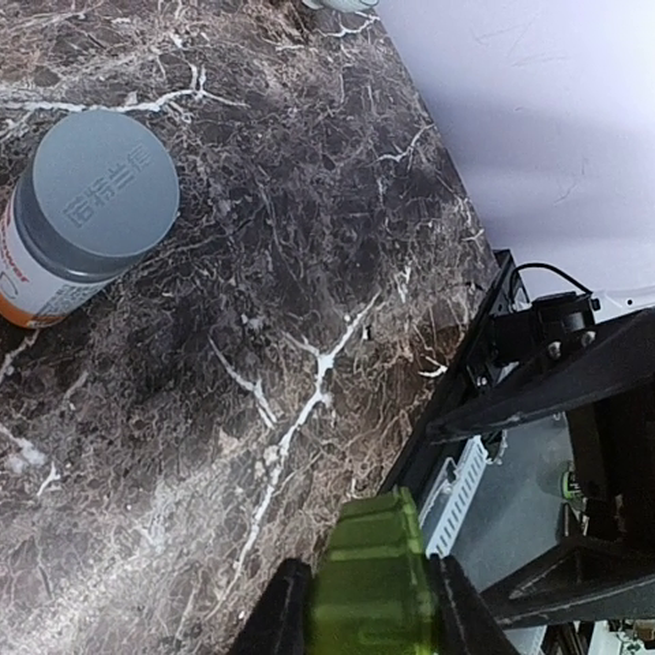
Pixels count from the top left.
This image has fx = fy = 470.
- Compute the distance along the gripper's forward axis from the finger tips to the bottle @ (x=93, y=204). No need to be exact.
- Around 6 centimeters to go.
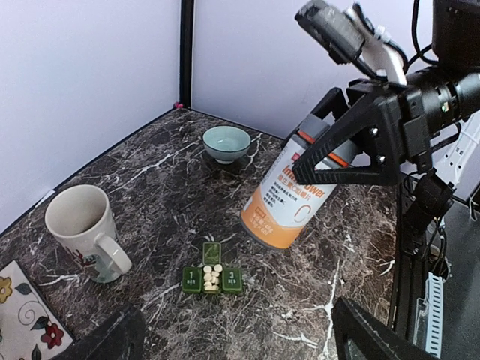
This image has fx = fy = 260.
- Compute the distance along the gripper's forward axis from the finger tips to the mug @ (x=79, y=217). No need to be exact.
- Around 21 centimeters to go.
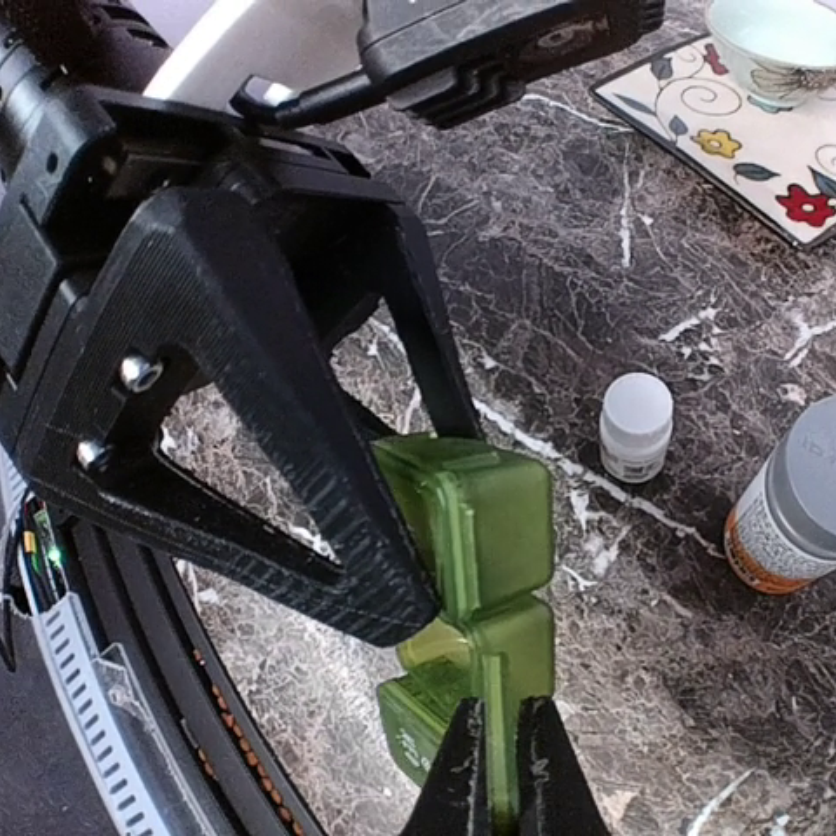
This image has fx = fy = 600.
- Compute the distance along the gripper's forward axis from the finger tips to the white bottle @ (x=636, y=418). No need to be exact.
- Around 16 centimeters to go.
